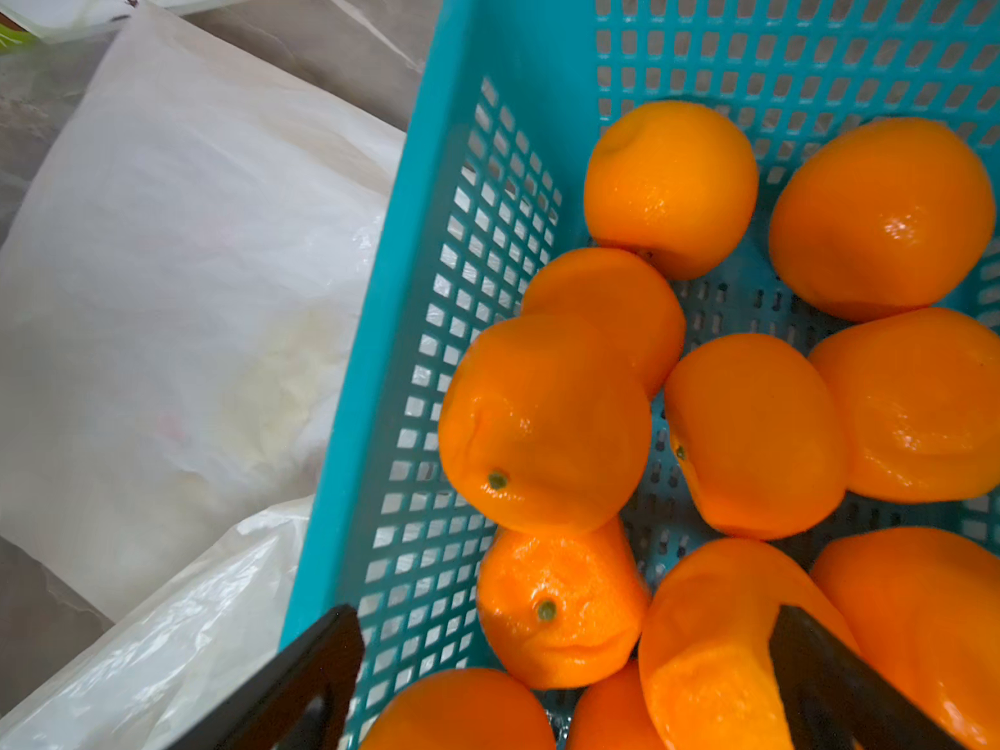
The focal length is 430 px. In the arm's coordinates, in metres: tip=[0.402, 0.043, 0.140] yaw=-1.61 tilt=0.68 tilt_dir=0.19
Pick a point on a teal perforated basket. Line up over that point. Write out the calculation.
Teal perforated basket: pixel (378, 372)
Where the gripper would land: (599, 568)
Offset right in the image ≈ -0.064 m
Offset up in the image ≈ 0.061 m
Image right, in the arm's axes = (cos(yaw), sin(yaw)) = (cos(-1.61), sin(-1.61)) = (-0.039, -0.999)
Image up, in the arm's axes = (-sin(yaw), cos(yaw)) = (0.999, -0.039)
Move = offset right × image right + offset up × image up = -0.064 × (-0.039, -0.999) + 0.061 × (0.999, -0.039) = (0.063, 0.062) m
Target = tip + move = (0.402, 0.043) + (0.063, 0.062) = (0.465, 0.105) m
Length of the move = √(0.063² + 0.062²) = 0.088 m
Lined up before the move (within 0.02 m)? 0.088 ≥ 0.02, so no
